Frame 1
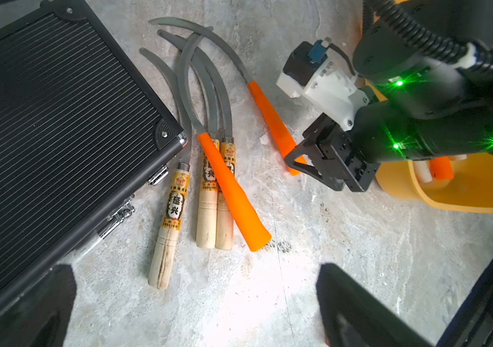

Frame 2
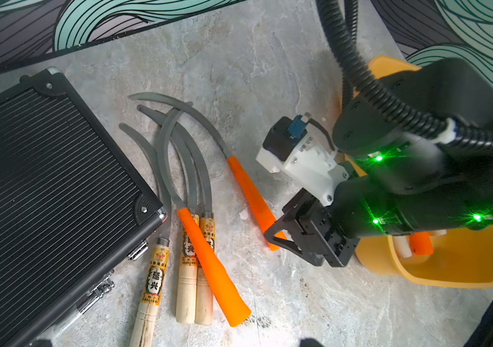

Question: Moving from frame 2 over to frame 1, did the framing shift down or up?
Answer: down

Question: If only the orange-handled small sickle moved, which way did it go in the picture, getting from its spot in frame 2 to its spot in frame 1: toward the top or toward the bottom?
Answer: toward the top

